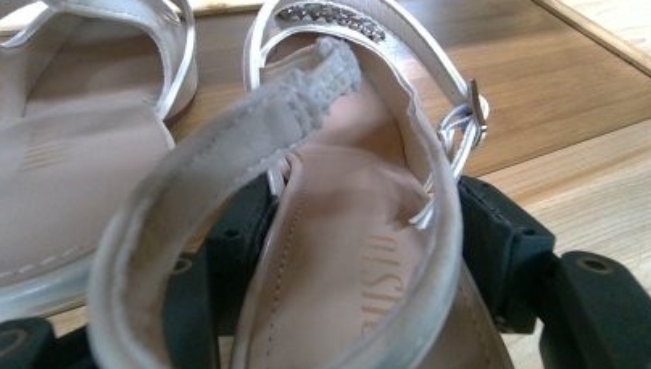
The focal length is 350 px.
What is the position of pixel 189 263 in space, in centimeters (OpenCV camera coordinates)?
(-2.7, 1.5, 6.8)

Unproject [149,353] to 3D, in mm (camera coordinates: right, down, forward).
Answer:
(-26, 25, 52)

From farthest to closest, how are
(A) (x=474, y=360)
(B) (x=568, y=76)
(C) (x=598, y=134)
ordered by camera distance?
(B) (x=568, y=76) > (C) (x=598, y=134) > (A) (x=474, y=360)

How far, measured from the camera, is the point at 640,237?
0.17 metres

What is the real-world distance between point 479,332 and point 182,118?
0.550 feet

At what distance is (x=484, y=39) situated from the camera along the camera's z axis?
0.26 meters

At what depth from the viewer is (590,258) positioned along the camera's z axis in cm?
6.6

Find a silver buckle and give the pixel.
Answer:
(476, 102)

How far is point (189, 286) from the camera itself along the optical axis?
6.3cm

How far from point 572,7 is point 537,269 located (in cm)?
36.6

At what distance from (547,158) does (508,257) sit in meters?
0.14

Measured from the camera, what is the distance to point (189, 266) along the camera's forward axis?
6.8 centimetres

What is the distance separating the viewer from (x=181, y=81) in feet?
0.59

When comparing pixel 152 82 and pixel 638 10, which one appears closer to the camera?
pixel 152 82

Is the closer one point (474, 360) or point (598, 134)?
point (474, 360)

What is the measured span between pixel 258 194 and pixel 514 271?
61mm

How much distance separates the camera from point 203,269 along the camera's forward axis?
66 millimetres

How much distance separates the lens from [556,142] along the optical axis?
7.78 inches
